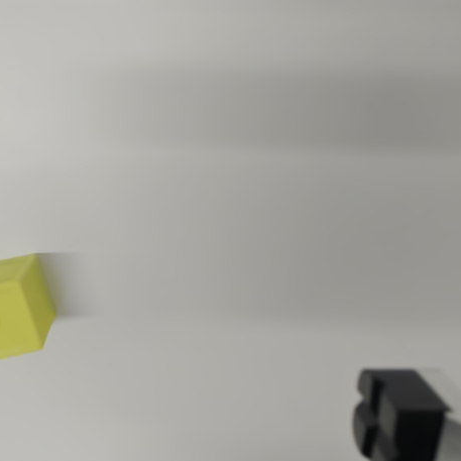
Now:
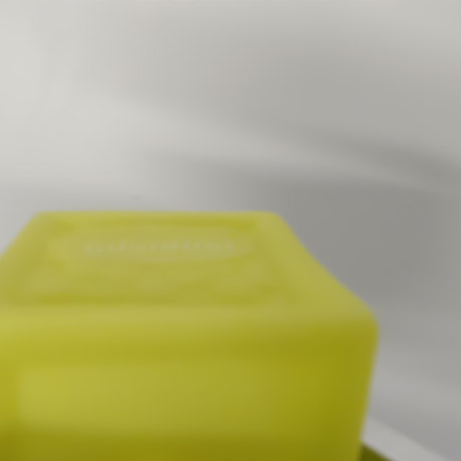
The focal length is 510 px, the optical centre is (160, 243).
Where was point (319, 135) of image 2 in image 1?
[84, 231]
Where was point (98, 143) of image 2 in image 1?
out of view
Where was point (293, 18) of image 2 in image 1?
[46, 175]
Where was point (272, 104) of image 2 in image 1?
[52, 221]
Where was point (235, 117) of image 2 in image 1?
[34, 232]
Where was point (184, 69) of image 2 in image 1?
out of view
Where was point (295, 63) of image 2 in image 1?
[56, 197]
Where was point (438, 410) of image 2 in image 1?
[215, 367]
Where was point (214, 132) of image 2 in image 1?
[25, 243]
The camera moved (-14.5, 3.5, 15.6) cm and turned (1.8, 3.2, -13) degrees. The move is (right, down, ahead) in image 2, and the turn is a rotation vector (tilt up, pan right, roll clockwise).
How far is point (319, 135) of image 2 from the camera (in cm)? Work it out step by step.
Same point in image 1: (84, 231)
Lens distortion: small
Corrected for the turn = (84, 231) rotated by (-1.8, -3.2, 13) degrees = (58, 227)
Disparity in x = 58 - 319 = -261 px
Pixels from centre = 58 - 160 = -102 px
Depth = (focal length * move right - pixels from centre * move ahead) / disparity = (510 * (-14.5) - (-102) * 15.6) / (-261) = (-7395 - (-1591.2)) / (-261) = -5803.8 / (-261) = 22.2 cm
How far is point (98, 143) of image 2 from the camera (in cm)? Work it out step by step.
Same point in image 1: out of view, so can't triangulate
Depth by eye ≈ 22.5 cm
